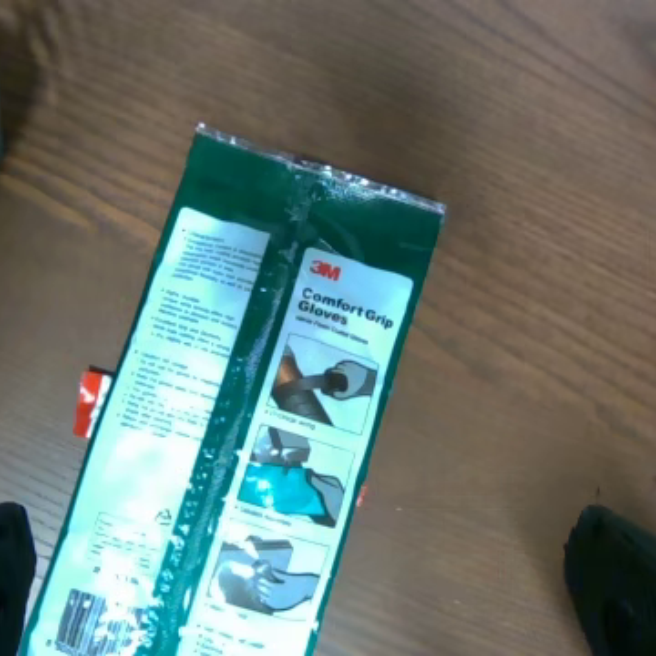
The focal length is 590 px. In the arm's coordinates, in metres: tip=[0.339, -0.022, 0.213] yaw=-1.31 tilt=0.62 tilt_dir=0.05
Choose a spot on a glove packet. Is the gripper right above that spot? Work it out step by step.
Glove packet: pixel (254, 420)
Going straight down, the gripper lands at: (234, 459)
Error right in the picture ≈ 0.009 m
Error up in the picture ≈ 0.019 m
Picture right, in the arm's axes = (cos(yaw), sin(yaw)) = (cos(-1.31), sin(-1.31)) = (0.258, -0.966)
Picture up, in the arm's axes = (-sin(yaw), cos(yaw)) = (0.966, 0.258)
Move = error right × picture right + error up × picture up = 0.009 × (0.258, -0.966) + 0.019 × (0.966, 0.258) = (0.021, -0.004) m
Goal = tip + move = (0.339, -0.022) + (0.021, -0.004) = (0.360, -0.026) m
Length of the move = √(0.021² + (-0.004)²) = 0.021 m
Lined up (within 0.02 m)? 0.021 ≥ 0.02, so no
